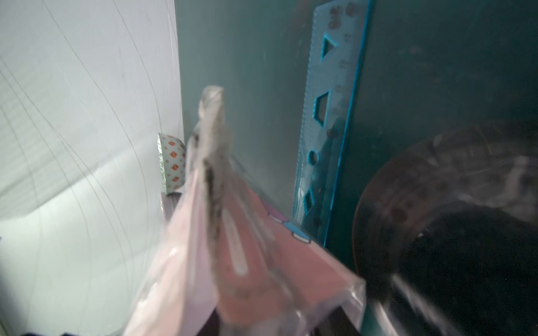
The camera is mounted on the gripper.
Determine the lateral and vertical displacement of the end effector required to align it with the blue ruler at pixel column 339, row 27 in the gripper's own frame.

3.1 centimetres right and 10.2 centimetres up

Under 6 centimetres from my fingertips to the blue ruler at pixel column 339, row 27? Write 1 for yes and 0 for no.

0

